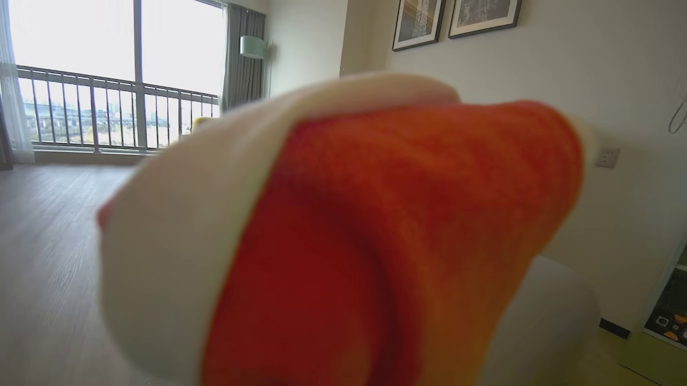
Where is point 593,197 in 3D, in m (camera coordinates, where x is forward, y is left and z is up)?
(1.101, -1.059, -0.017)

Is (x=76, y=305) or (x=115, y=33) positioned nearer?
(x=76, y=305)

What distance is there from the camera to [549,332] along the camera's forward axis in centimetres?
47.7

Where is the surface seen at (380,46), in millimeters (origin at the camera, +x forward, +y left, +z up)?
(2172, -309, 1207)

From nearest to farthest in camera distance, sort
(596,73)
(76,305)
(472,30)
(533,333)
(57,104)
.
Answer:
(533,333)
(76,305)
(596,73)
(472,30)
(57,104)

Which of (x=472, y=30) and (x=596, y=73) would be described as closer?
(x=596, y=73)

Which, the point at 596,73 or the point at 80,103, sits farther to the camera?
the point at 80,103

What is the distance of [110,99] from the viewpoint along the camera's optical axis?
112.15 inches

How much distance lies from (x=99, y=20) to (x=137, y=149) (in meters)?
1.357

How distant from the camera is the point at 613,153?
1057 mm

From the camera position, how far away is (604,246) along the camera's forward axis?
1.063 meters

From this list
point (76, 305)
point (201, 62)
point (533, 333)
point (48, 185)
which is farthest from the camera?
point (201, 62)

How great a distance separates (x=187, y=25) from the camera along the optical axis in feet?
10.119

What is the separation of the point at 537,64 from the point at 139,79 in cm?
372.8

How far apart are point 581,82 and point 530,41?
352mm

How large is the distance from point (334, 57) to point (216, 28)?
6.747ft

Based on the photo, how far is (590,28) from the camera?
1.128 metres

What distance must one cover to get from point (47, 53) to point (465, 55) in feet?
12.385

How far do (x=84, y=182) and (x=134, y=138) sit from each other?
1162mm

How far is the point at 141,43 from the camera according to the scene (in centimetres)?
288.2

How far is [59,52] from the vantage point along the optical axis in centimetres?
249.6

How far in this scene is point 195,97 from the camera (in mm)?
3297

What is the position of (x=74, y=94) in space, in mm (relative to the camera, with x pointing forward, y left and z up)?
(2652, 2786, 1035)
